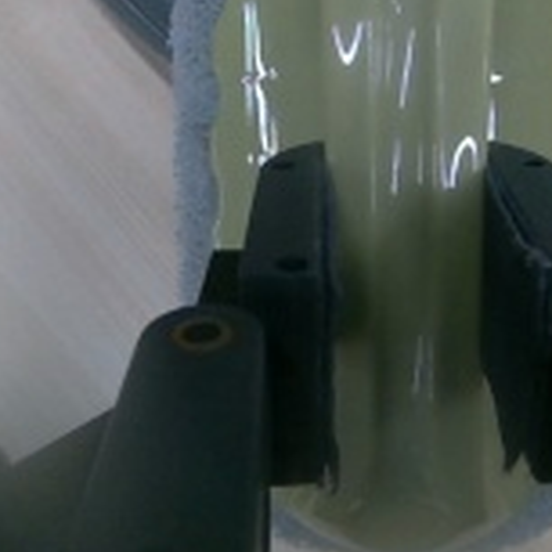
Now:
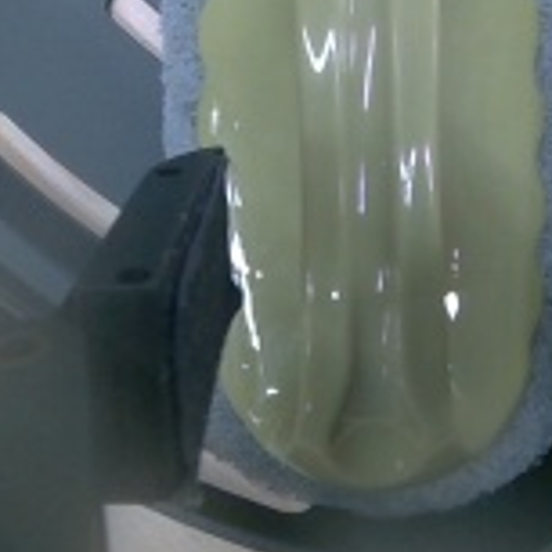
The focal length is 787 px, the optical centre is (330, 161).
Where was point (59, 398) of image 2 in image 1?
on the gripper
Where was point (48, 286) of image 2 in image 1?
hidden
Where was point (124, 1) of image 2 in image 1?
out of view
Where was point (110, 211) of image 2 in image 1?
out of view
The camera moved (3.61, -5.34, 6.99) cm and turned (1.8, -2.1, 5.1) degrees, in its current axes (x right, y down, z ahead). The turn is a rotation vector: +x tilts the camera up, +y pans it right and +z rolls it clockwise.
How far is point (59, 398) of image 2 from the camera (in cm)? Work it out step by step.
Same point in image 1: it moves with the camera, so can't triangulate
Depth by eye ≈ 6.1 cm
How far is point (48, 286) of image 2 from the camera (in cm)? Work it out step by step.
Same point in image 1: hidden, so can't triangulate
Depth by eye ≈ 17.7 cm
